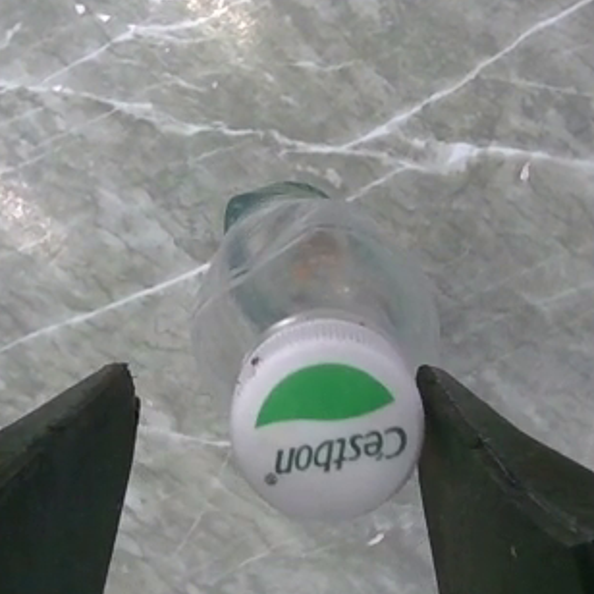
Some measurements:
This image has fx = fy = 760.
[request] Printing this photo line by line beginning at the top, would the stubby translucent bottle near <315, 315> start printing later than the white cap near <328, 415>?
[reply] no
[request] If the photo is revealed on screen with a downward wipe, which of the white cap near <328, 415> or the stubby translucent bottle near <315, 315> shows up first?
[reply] the stubby translucent bottle
